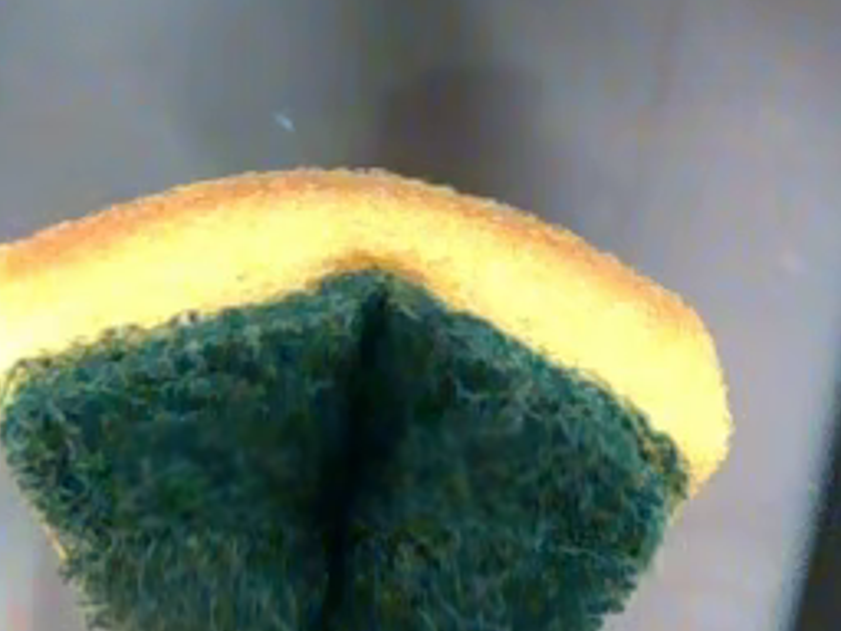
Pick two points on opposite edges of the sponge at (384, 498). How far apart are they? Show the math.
Real span ≈ 5.0 cm
Endpoints: (69, 577), (728, 412)
Apparent span = √((728 - 69)² + (577 - 412)²) = 679 px
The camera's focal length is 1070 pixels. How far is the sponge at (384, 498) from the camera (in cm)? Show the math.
Depth = focal length × real span / apparent span = 1070 × 5.0 / 679 = 7.9 cm
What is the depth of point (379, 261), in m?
0.077
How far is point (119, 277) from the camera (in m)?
0.077
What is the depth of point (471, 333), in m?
0.075
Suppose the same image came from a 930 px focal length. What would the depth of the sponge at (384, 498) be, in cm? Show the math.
Depth = focal length × real span / apparent span = 930 × 5.0 / 679 = 6.8 cm
